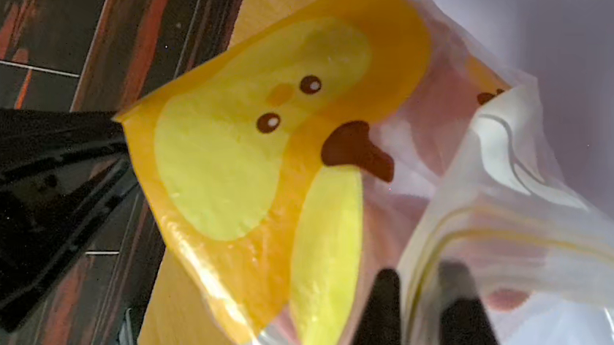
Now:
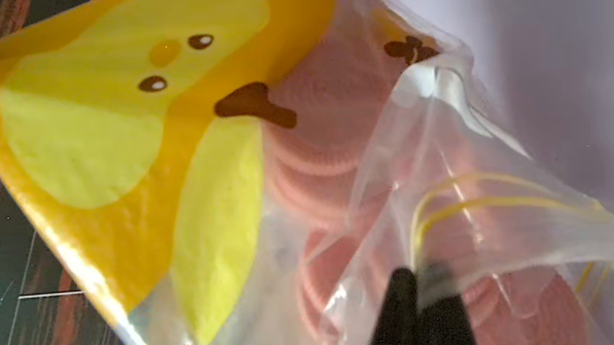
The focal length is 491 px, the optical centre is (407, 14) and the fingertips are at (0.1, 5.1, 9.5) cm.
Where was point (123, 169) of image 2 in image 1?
[247, 207]
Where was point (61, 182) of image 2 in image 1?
[201, 215]
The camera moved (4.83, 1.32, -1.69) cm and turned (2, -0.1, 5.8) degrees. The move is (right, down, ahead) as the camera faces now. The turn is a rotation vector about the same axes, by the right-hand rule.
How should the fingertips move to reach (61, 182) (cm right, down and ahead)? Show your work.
Match in image 1: (201, 215)
Lens distortion: small
Corrected for the turn = (201, 215) rotated by (-2, 0.1, -5.8) degrees = (221, 255)
Disparity in x = 221 − 61 = 160 px
Pixels from centre = 221 − 407 = -186 px
Depth = (focal length × move right − pixels from centre × move ahead) / disparity = (491 × 4.83 − (-186) × (-1.69)) / 160 = (2371.53 − 314.34) / 160 = 2057.19 / 160 = 12.9 cm
Right of the camera ≈ -9.1 cm
Down from the camera ≈ 4.1 cm
From the fingertips = (right, down, depth) − fingertips = (-9.1, 4.1, 12.9) − (0.1, 5.1, 9.5) = (-9.2, -1.0, 3.4) cm
If I closed now, would that point be between the fingertips? no
